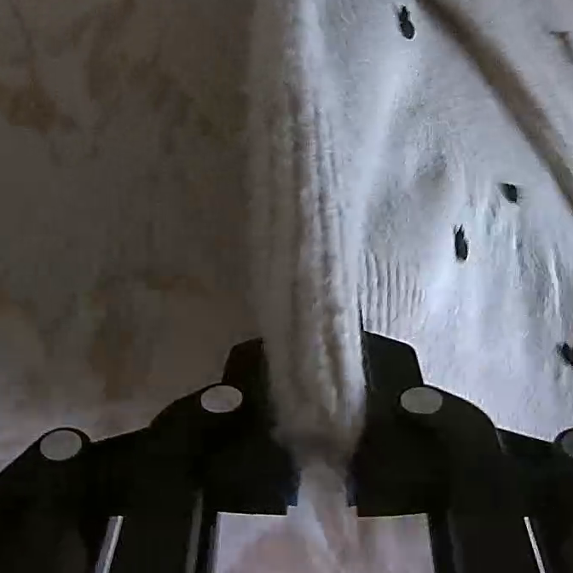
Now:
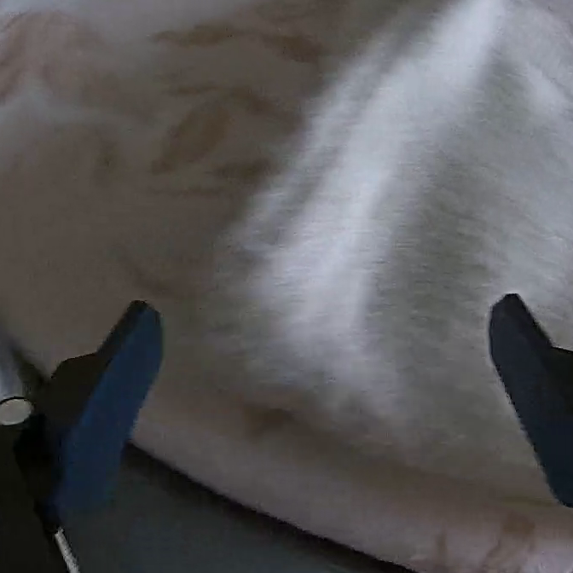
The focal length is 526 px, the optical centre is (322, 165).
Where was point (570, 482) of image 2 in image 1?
on the gripper
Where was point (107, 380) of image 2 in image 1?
on the gripper
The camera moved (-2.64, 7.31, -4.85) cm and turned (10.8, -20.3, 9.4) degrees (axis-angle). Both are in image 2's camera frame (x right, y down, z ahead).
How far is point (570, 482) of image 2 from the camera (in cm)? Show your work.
In image 1: it moves with the camera, so can't triangulate
Depth by eye ~ 6.7 cm
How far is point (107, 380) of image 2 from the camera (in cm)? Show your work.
In image 1: it moves with the camera, so can't triangulate
Depth by eye ~ 7.7 cm
